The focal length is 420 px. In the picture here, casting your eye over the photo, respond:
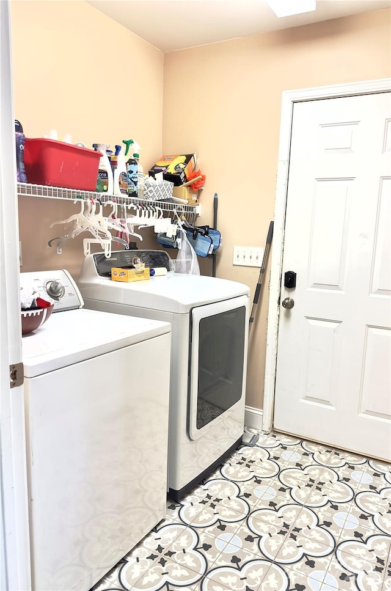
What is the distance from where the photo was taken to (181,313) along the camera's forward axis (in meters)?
1.87

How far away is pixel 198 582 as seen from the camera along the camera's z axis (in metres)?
1.58

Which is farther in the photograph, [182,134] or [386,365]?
[182,134]

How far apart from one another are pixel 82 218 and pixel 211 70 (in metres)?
1.43

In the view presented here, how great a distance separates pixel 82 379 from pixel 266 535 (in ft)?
3.67

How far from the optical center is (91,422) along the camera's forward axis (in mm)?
1426

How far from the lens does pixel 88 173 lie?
1.92 meters

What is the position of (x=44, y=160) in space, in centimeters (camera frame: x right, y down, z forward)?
(-62, -56, 175)

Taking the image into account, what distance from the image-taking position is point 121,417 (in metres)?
1.56

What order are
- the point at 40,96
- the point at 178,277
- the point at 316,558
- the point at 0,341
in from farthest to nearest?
the point at 178,277 → the point at 40,96 → the point at 316,558 → the point at 0,341

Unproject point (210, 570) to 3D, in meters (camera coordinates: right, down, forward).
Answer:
(0.06, 1.07, 1.64)

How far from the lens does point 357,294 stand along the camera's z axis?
2.41 metres

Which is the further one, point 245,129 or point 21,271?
point 245,129

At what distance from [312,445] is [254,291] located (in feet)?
3.36

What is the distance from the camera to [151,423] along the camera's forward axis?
5.67ft

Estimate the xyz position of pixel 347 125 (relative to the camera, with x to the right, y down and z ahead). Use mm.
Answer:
(838, -938, 2334)

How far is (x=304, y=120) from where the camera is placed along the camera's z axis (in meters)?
2.44

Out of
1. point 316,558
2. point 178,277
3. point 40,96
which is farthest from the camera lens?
point 178,277

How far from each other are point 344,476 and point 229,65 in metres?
2.52

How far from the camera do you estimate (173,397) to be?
6.36 feet

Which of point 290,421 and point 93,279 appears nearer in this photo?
point 93,279

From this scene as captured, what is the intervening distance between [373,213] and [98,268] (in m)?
1.51

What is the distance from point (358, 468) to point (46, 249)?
2087mm
